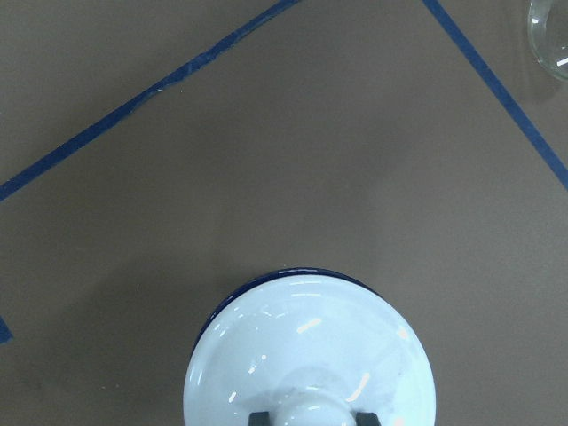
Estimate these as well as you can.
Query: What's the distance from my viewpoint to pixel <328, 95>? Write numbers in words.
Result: thirty-one centimetres
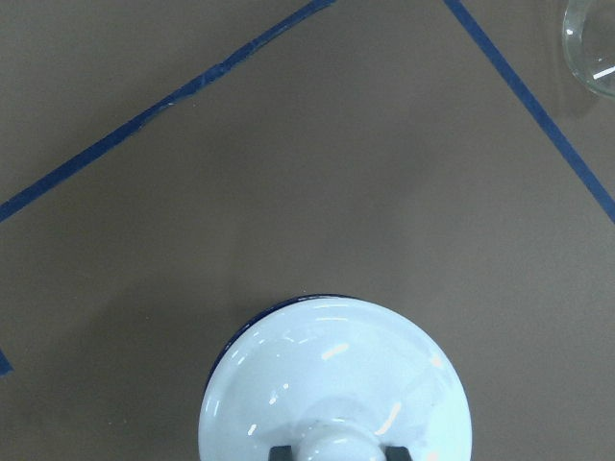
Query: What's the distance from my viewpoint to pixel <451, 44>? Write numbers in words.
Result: thirty-two centimetres
